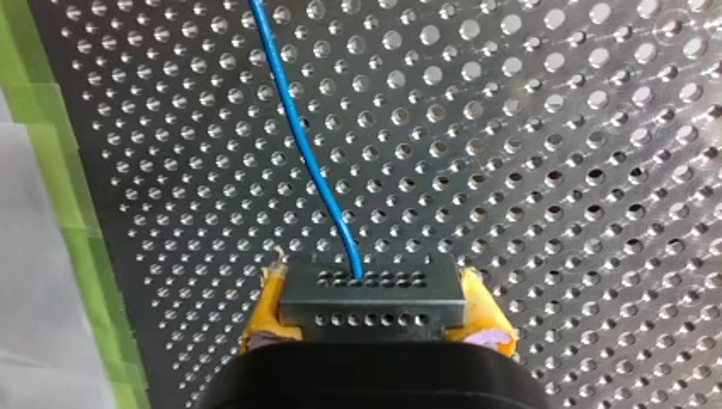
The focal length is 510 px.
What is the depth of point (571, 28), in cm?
24.5
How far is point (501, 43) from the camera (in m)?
0.26
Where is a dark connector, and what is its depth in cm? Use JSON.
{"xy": [372, 288], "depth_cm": 11.5}
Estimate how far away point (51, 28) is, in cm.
32.8
